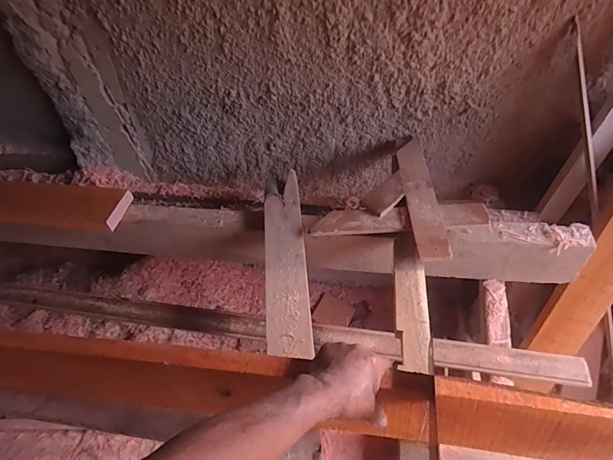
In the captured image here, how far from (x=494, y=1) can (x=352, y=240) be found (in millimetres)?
540

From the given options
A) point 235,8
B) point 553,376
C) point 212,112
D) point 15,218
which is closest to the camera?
point 553,376

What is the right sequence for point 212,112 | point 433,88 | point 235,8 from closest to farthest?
point 235,8, point 433,88, point 212,112

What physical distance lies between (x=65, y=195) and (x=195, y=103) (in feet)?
1.53

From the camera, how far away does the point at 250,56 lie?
0.89 m

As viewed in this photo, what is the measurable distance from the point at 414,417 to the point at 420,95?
27.09 inches

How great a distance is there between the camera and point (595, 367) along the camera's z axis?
3.247 ft

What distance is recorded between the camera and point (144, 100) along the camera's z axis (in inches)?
39.74

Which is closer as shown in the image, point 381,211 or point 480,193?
point 381,211

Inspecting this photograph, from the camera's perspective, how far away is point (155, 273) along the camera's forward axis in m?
1.35

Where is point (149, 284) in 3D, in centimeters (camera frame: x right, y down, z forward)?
(-53.2, 18.5, 133.6)

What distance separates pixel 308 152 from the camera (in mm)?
1071

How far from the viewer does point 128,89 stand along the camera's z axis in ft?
3.23

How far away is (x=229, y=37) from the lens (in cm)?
85.9

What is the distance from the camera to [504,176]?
106.4 cm

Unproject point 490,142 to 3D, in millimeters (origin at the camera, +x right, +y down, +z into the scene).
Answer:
(460, -218, 986)

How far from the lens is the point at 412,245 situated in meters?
0.77

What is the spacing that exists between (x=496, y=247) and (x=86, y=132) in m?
1.06

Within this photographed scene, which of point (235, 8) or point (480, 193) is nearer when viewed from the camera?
point (235, 8)

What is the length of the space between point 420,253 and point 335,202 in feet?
1.08

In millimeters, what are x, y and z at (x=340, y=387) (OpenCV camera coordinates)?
(41, 188, 472)

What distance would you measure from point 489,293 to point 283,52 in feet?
2.28

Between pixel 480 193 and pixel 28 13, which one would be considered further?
pixel 480 193
